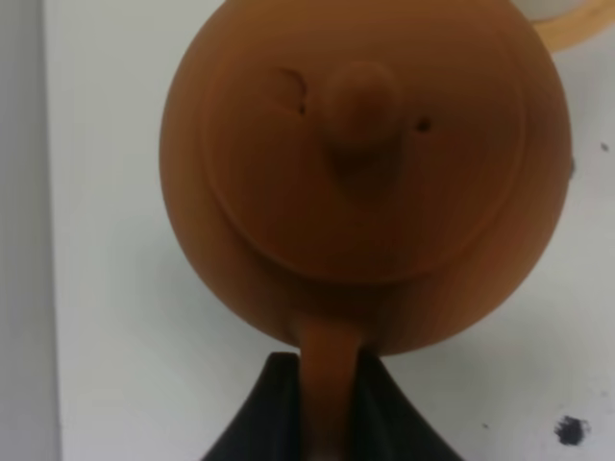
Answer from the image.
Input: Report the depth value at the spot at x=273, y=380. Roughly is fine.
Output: The depth is 11 centimetres.
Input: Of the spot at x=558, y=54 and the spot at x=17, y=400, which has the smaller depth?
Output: Going with the spot at x=558, y=54.
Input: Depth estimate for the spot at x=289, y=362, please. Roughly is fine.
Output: 11 centimetres.
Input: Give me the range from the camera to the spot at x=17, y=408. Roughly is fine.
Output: It's 37 centimetres away.
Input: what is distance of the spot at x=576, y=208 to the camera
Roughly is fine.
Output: 19 centimetres or so.
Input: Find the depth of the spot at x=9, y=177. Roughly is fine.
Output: The spot at x=9, y=177 sits about 37 centimetres away.
